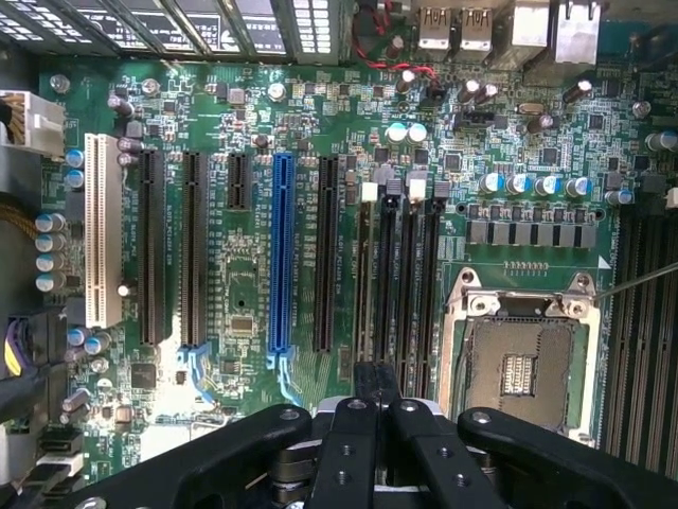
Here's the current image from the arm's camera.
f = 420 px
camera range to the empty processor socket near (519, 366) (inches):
7.9
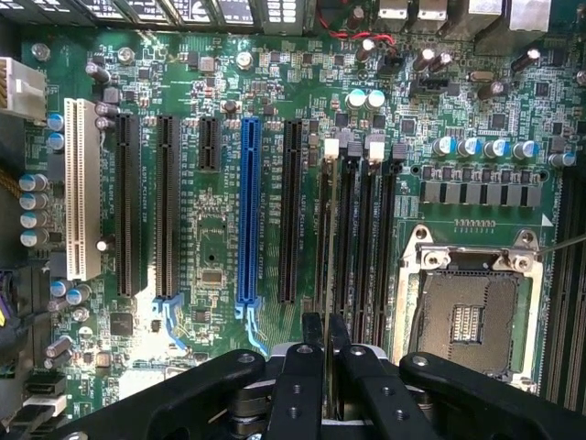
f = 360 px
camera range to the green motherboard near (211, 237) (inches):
7.2
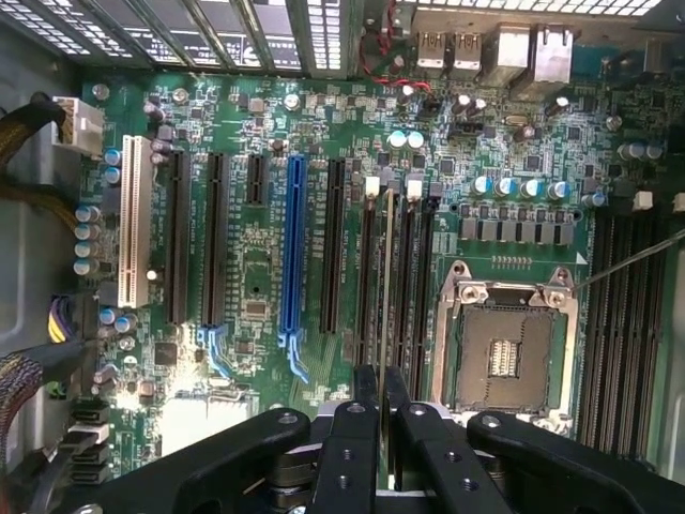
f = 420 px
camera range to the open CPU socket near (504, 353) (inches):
8.9
